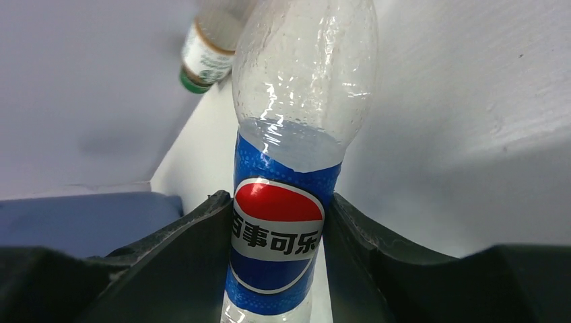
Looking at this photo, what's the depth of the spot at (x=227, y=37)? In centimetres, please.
25.7 cm.
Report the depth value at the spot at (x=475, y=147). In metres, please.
0.127 m.
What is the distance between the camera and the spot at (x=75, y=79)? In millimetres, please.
321 mm.
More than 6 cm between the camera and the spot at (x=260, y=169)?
Yes.
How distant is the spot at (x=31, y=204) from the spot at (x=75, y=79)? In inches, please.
8.5 in.
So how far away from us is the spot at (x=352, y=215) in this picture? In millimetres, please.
106 mm.
